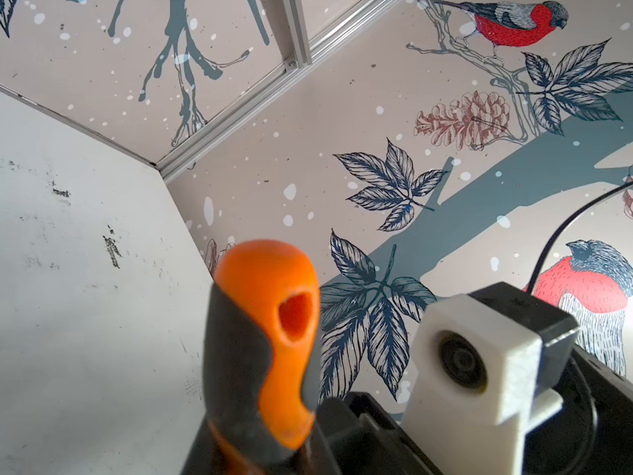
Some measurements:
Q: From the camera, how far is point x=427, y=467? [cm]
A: It's roughly 16.3 cm from the lens.
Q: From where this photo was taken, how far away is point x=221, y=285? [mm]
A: The camera is 60 mm from point x=221, y=285.
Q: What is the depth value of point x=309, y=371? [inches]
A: It's roughly 2.6 in from the lens.
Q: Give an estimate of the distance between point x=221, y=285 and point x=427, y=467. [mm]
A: About 149 mm.
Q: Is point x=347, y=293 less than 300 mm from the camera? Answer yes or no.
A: No.
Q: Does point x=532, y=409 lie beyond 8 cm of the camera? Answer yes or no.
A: Yes.
